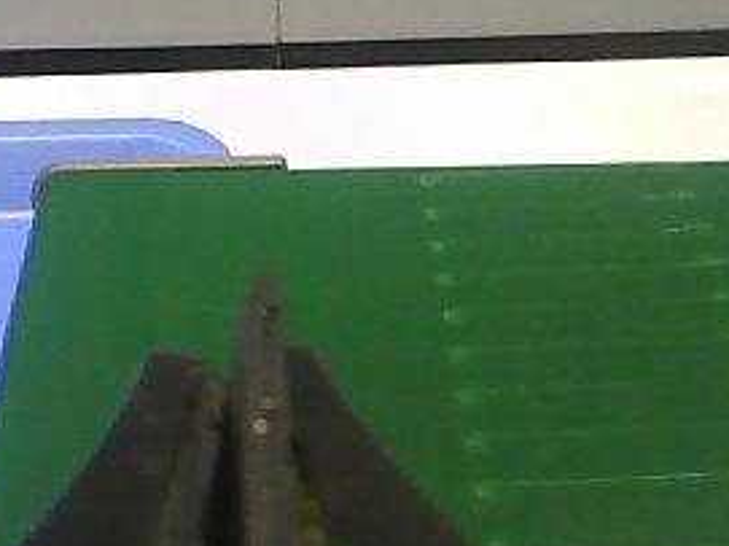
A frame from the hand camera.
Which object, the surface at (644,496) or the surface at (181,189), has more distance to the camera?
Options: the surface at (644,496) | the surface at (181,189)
the surface at (181,189)
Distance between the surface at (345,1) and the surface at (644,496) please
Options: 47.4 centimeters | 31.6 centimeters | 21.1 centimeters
31.6 centimeters
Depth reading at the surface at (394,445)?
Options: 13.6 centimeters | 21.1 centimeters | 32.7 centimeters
32.7 centimeters
